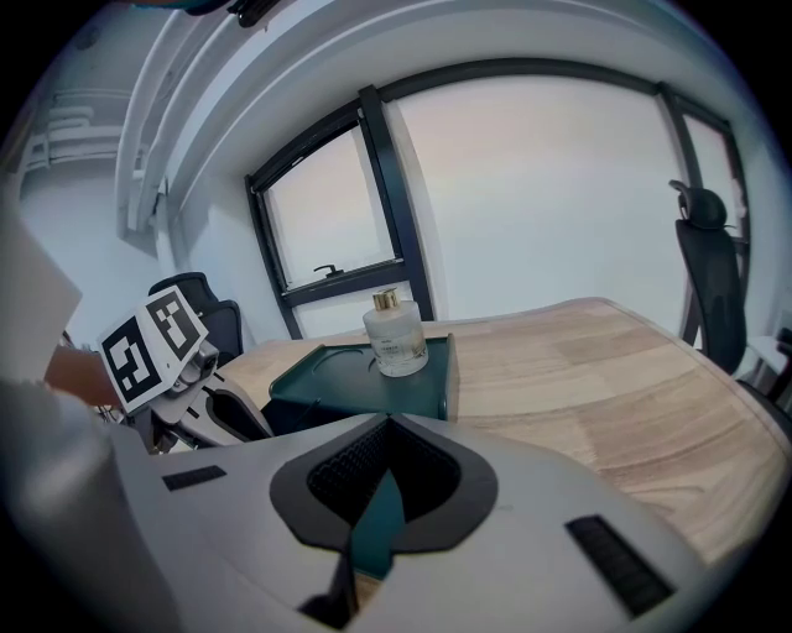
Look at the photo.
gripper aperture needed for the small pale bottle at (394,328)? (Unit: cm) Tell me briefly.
It measures about 5.8 cm.
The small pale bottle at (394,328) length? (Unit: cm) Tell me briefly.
It measures roughly 9.7 cm.
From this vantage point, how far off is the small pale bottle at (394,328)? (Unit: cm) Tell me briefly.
I'd estimate 19.2 cm.
